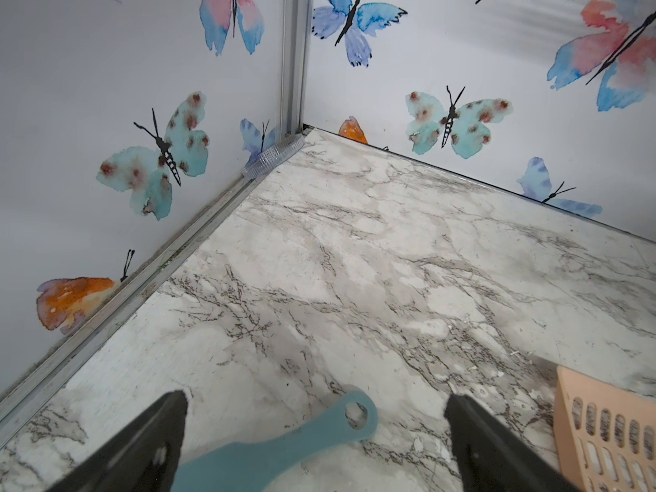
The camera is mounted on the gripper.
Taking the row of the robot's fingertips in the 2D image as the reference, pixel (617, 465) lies below it.
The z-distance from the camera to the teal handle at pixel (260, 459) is 183 millimetres.
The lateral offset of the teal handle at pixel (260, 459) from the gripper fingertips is 37 millimetres to the left.
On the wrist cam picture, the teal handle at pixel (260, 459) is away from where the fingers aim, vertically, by 110 millimetres down.
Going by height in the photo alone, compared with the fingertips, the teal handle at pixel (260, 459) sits lower.
